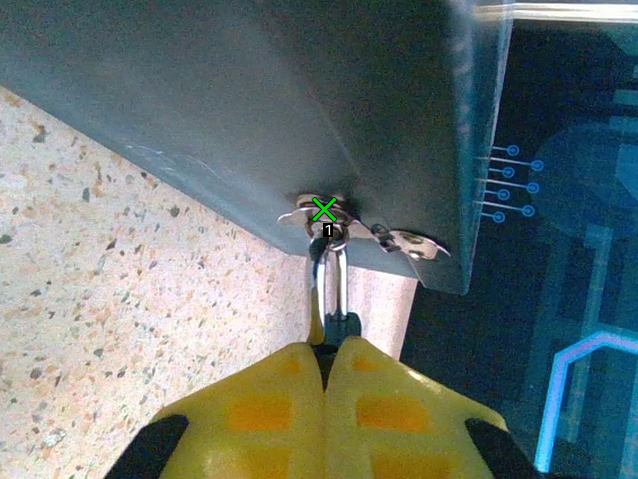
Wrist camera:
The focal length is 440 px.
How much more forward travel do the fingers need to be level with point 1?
0.020 meters
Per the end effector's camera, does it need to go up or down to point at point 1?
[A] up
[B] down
A
